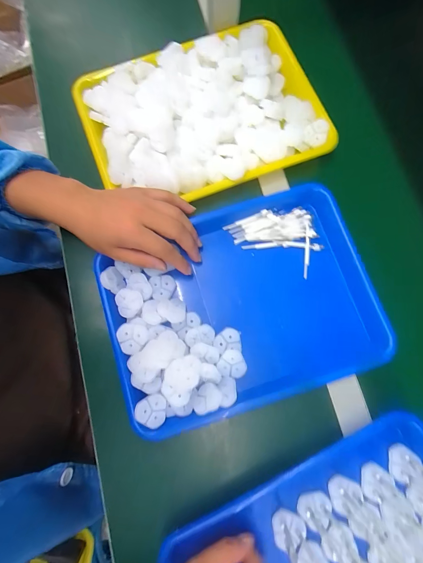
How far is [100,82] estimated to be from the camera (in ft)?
1.285

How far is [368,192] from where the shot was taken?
827mm

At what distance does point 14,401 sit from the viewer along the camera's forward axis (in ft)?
0.994

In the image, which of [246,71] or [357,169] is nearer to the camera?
[246,71]

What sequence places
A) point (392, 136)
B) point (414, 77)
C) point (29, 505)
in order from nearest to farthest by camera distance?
point (29, 505) → point (414, 77) → point (392, 136)

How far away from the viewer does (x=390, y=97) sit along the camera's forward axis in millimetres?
650

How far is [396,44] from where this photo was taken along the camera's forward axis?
0.567m

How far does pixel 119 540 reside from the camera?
1.079 ft

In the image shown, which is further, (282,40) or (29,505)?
(282,40)

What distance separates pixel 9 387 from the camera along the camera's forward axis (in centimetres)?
30.2

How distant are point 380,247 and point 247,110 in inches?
26.44

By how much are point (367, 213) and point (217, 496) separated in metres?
0.868

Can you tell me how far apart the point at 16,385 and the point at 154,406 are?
15.8 cm

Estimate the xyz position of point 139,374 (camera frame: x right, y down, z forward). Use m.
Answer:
(-0.084, 0.108, 0.316)

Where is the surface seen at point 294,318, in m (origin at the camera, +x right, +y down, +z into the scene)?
(0.110, 0.050, 0.364)

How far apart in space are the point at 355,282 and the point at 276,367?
153mm

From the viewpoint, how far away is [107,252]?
32.8cm

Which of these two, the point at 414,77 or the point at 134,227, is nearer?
the point at 134,227

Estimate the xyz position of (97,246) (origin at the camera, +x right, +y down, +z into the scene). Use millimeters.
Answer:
(-136, -42, 325)

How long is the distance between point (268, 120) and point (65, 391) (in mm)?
486

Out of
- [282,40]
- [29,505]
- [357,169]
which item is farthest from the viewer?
[357,169]

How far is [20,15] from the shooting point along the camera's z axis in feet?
2.340

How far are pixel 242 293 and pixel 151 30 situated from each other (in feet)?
2.513
